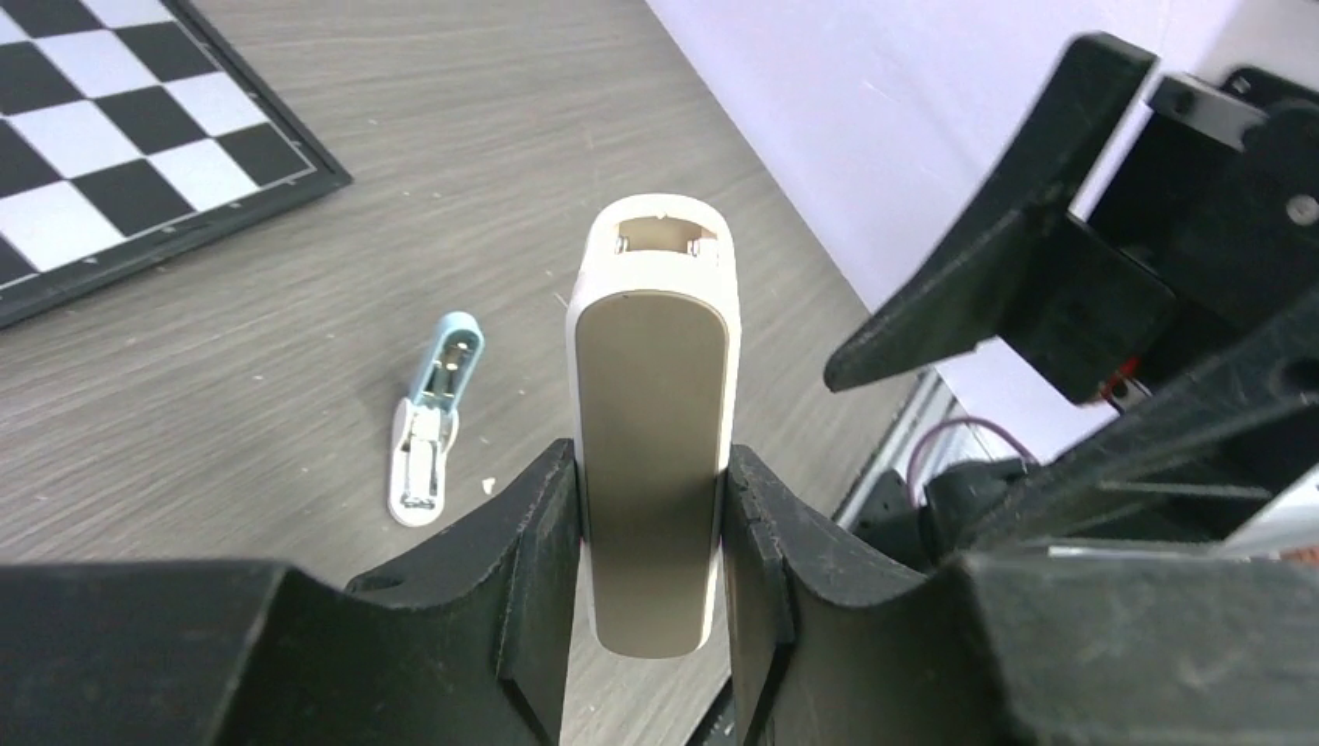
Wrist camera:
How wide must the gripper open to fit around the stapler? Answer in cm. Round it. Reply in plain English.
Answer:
The stapler: about 3 centimetres.
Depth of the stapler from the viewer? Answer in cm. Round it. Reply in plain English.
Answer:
11 centimetres or so.
